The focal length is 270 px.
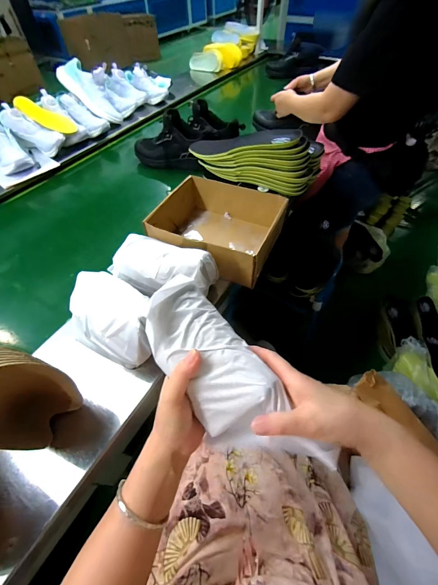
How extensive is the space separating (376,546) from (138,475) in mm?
643

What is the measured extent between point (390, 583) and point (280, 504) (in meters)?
0.362

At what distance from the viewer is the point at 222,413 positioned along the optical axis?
29.2cm

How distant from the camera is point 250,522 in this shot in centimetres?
44.0

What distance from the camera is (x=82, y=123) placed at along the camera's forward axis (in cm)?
98.7

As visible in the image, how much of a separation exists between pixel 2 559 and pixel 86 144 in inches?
45.24

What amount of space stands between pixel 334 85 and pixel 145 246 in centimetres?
62.1

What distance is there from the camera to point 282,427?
255 mm

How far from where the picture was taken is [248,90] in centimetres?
152.5

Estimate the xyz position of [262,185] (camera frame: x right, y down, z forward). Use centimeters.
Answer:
(10.7, -26.2, 66.2)

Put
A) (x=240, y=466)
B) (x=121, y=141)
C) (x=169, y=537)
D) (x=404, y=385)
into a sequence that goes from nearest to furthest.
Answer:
1. (x=169, y=537)
2. (x=240, y=466)
3. (x=404, y=385)
4. (x=121, y=141)

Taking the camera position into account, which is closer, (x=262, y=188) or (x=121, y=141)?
(x=262, y=188)

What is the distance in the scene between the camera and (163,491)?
11.16 inches

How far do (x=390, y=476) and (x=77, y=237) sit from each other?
76.6 centimetres

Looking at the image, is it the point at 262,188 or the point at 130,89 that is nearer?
the point at 262,188

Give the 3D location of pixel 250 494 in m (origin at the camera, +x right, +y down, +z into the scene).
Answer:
(0.054, 0.349, 0.465)

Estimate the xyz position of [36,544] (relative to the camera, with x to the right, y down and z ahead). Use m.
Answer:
(-0.236, 0.324, 0.347)

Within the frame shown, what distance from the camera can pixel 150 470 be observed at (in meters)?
0.285

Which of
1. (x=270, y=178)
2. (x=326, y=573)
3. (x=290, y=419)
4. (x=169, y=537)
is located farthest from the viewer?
(x=270, y=178)

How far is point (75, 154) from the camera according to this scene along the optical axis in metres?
0.988

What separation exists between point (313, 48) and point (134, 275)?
160.1cm

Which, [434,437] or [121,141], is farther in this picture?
[121,141]

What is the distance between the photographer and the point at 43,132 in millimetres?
883
